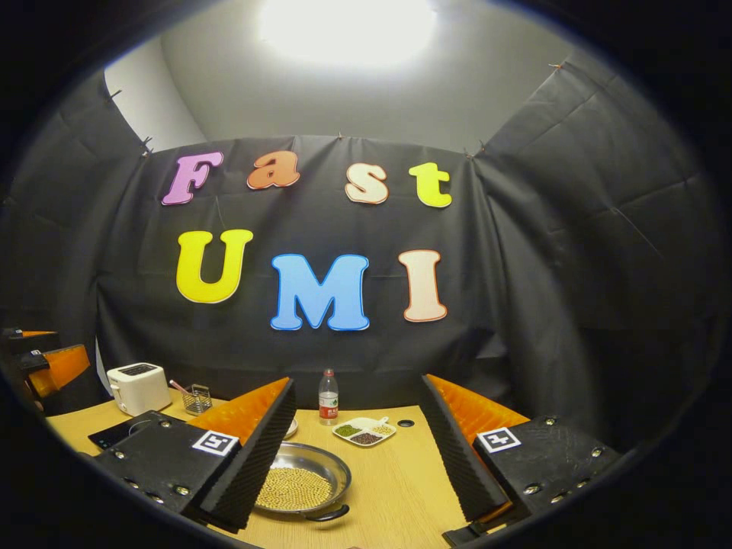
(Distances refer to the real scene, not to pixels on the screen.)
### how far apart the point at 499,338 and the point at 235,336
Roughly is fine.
Approx. 956 millimeters.

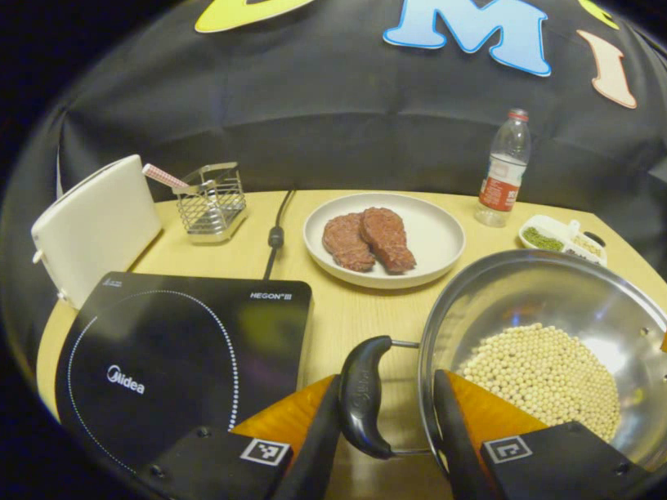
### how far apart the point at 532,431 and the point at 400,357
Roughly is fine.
Approx. 167 millimeters.

